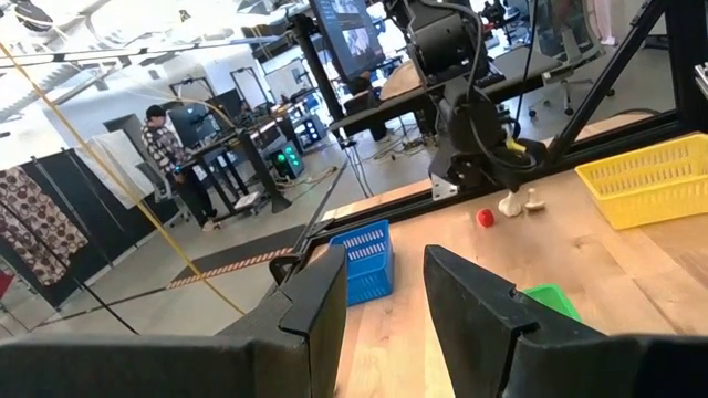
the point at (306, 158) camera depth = 5.5 metres
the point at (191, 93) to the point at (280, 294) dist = 5.3 metres
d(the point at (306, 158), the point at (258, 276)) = 2.9 metres
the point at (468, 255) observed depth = 0.5 metres
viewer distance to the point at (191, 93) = 4.7 metres
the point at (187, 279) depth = 3.4 metres
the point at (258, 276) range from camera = 2.9 metres
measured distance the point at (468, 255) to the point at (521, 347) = 0.5 metres
